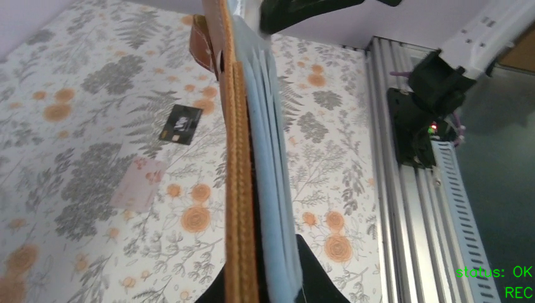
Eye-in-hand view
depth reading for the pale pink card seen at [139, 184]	39.7cm
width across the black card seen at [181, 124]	5.4cm
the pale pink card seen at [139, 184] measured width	5.6cm
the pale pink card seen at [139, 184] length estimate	8.8cm
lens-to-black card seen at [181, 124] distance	47.1cm
